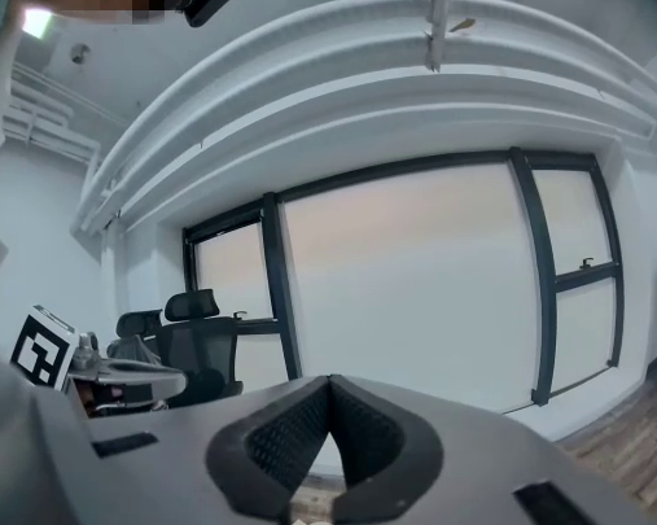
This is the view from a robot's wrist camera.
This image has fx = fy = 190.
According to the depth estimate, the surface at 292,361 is 117.0 cm from the camera.
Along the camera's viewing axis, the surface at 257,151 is 108.8 cm out.
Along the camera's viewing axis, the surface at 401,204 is 115.9 cm out.
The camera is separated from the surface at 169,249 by 139.9 cm.
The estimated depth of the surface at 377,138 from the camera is 92.7 cm.
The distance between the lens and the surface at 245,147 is 109.3 cm.
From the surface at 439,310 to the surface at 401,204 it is 68.5 cm.
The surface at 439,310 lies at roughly 103.9 cm from the camera.
